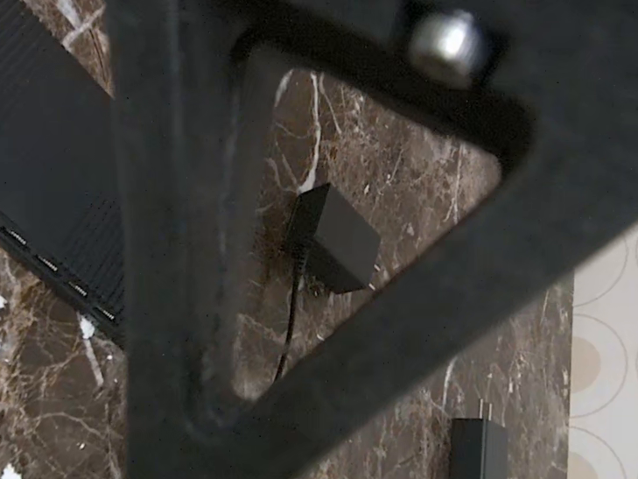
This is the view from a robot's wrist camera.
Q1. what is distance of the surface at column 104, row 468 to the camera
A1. 222 millimetres from the camera.

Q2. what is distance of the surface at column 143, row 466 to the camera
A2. 75 millimetres from the camera.

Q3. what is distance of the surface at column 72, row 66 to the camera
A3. 222 millimetres from the camera.

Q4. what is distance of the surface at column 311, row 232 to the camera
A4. 308 millimetres from the camera.

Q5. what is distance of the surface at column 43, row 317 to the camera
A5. 216 millimetres from the camera.

